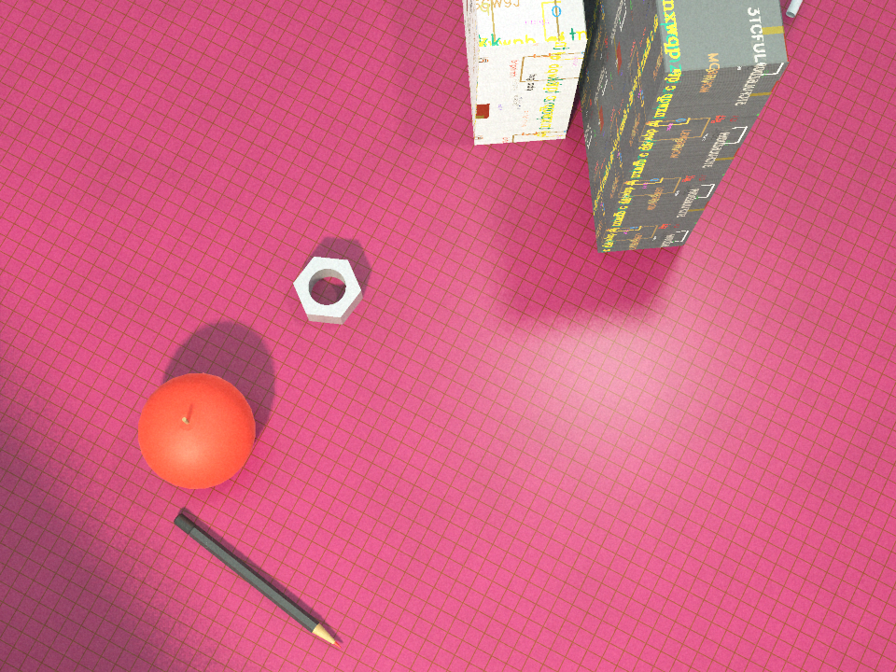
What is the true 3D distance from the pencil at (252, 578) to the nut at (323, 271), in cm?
20.2
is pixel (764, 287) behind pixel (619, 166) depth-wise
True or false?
True
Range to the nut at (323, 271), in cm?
92.5
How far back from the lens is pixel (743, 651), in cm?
88.7
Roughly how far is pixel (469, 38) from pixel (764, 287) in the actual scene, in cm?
25.3
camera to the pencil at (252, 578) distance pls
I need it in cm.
88.9
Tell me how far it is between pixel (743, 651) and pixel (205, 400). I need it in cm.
36.8
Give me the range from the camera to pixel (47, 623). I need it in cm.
89.0
